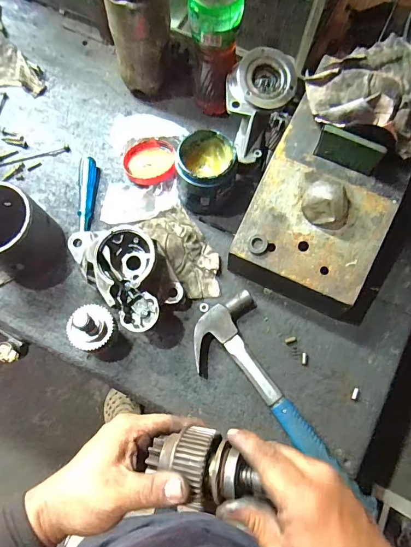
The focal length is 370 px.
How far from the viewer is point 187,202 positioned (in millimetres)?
613

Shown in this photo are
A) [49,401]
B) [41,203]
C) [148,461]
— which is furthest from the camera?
[49,401]

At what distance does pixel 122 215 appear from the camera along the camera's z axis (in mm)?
602

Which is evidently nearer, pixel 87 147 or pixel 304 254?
pixel 304 254

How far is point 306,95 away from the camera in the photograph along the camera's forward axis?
54.2 cm

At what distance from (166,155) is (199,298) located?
0.262m

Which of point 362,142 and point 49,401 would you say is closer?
point 362,142

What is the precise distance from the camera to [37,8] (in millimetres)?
767

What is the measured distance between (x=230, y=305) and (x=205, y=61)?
39.2 centimetres

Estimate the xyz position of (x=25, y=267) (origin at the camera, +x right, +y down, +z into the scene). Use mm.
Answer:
(-267, -9, 552)

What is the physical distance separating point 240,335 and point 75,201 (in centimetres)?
35.4

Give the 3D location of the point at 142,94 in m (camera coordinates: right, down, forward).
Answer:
(-0.115, -0.327, 0.678)

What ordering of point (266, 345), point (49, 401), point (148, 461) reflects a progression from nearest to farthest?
point (148, 461) → point (266, 345) → point (49, 401)

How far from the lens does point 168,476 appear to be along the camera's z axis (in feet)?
0.986

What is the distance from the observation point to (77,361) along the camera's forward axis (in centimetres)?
54.6

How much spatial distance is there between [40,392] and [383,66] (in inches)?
54.19

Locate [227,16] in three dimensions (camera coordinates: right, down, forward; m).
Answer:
(0.030, -0.347, 0.502)

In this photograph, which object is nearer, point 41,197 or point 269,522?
point 269,522

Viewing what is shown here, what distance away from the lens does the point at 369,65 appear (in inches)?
19.26

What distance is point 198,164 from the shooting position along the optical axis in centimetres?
58.6

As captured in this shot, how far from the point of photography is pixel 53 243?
1.878 ft

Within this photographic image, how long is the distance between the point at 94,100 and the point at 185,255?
360 millimetres

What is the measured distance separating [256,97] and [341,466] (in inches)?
20.97
